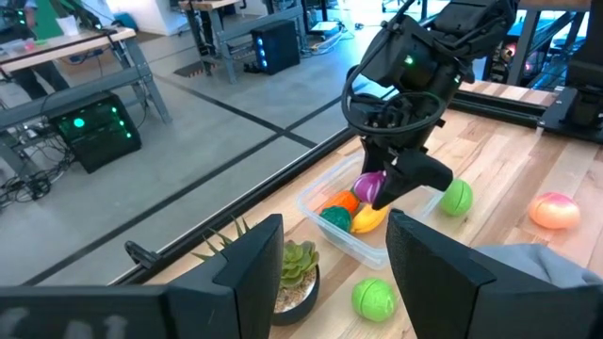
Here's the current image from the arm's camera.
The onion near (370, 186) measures 34 millimeters across.
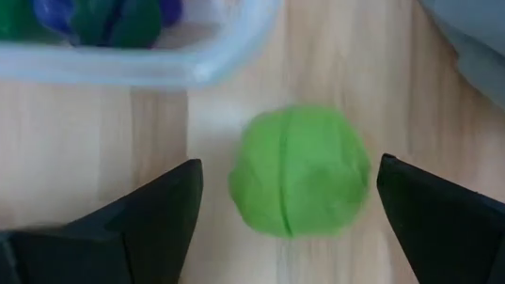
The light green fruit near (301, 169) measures 48 millimeters across.
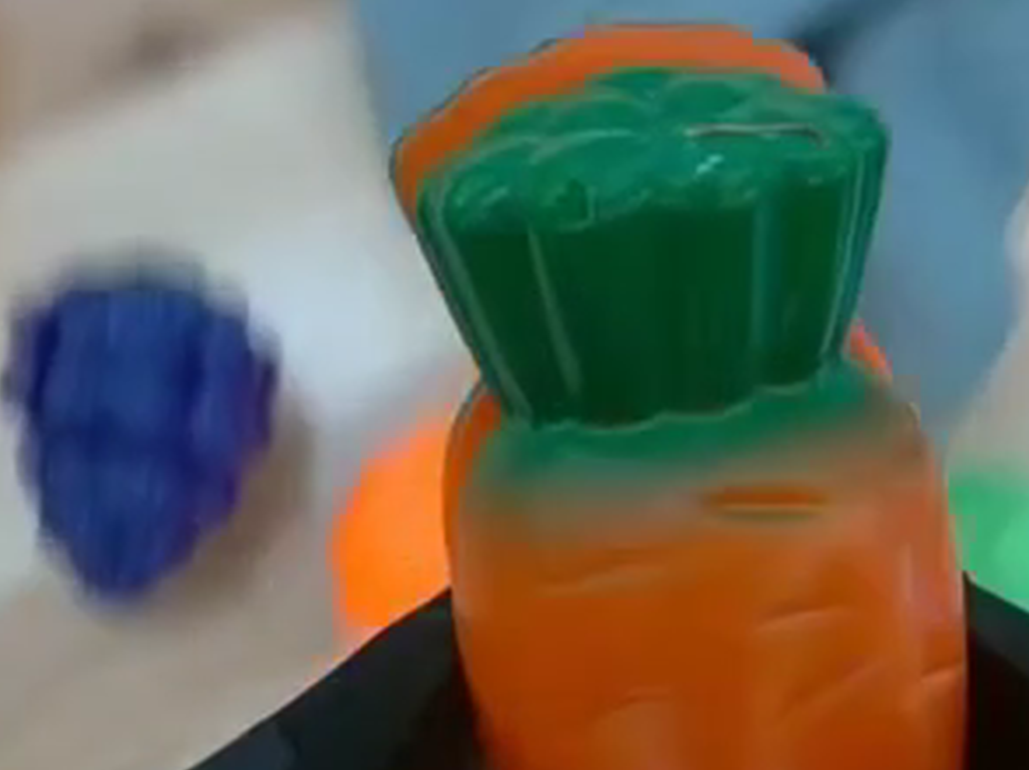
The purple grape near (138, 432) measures 49 millimeters across.
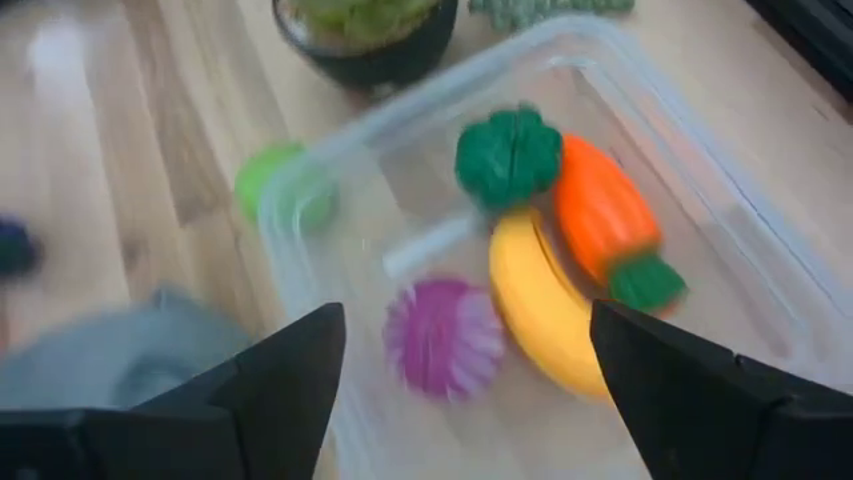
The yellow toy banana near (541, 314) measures 34 millimeters across.
